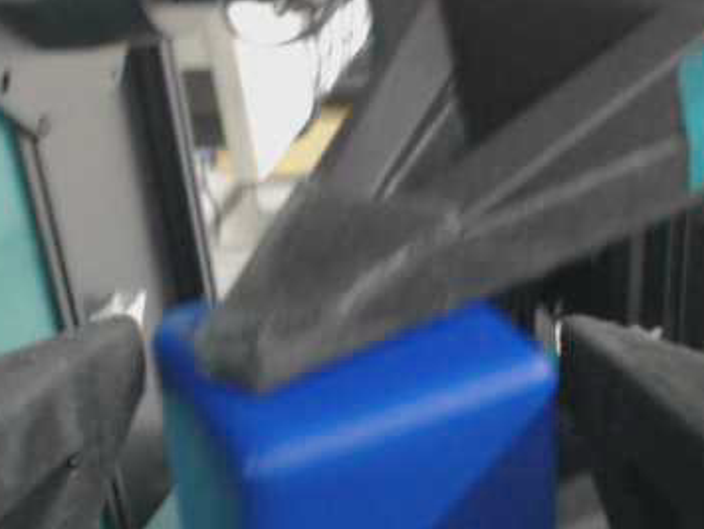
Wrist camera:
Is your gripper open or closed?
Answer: It looks open, with its fingers spread apart around the block.
Find the distance between the surface at (443, 399) and the camera. In cm, please. Roughly is fine.
Answer: 14
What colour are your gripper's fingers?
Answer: Dark grey
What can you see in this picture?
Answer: A glossy blue block is up close among dark grey gripper fingers, with a blurry, cluttered indoor space behind.
